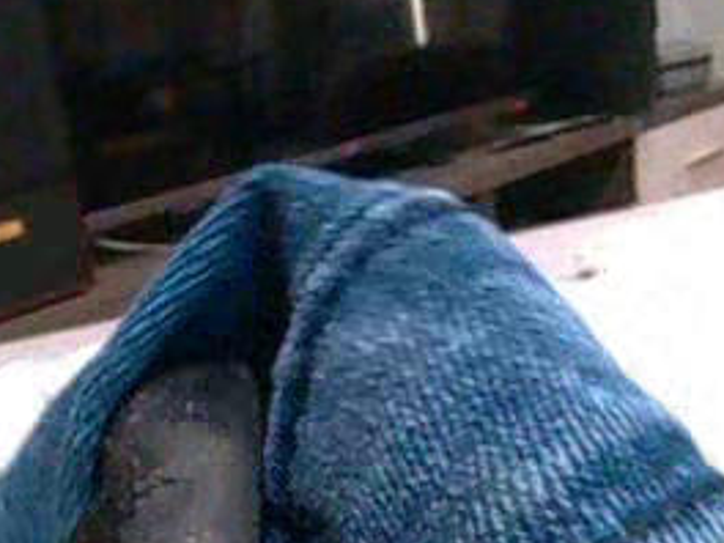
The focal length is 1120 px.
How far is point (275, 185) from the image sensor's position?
94 millimetres

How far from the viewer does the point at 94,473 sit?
0.083 meters

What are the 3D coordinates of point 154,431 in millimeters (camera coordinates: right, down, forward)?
(-15, 11, 78)

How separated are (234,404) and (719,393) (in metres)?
0.355

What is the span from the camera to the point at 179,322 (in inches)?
3.47

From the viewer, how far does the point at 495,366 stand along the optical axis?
0.232 feet

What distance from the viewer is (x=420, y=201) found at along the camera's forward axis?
86 mm

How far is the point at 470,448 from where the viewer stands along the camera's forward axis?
6.7 centimetres

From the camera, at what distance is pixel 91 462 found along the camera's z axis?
0.275ft

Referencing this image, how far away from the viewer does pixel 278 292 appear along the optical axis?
90mm

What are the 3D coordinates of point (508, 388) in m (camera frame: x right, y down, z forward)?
(0.009, 0.007, 0.069)

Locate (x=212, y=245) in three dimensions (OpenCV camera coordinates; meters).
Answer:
(-0.012, -0.002, 0.091)

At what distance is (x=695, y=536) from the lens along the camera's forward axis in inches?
2.49
